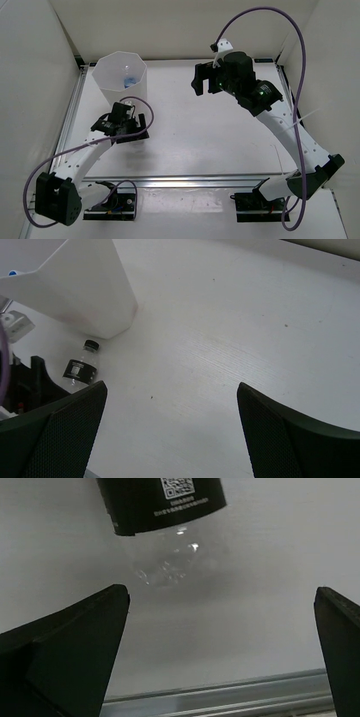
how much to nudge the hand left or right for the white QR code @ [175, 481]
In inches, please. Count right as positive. -0.8
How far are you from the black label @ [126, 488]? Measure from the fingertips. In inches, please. 2.5
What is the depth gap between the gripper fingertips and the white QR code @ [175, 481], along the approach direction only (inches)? 1.7
